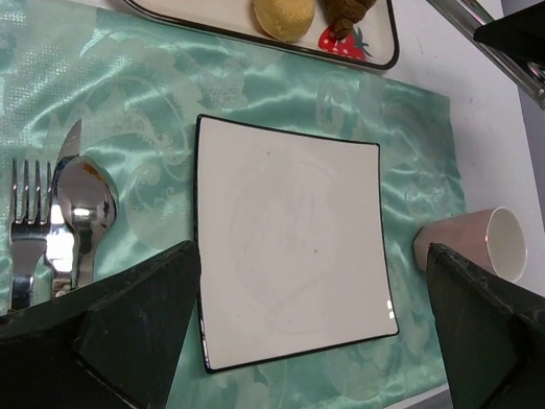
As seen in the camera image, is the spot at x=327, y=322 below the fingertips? Yes.
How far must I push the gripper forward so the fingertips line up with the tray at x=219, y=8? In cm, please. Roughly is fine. 32 cm.
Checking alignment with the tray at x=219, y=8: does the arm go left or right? Left.
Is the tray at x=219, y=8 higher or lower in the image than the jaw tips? Higher.
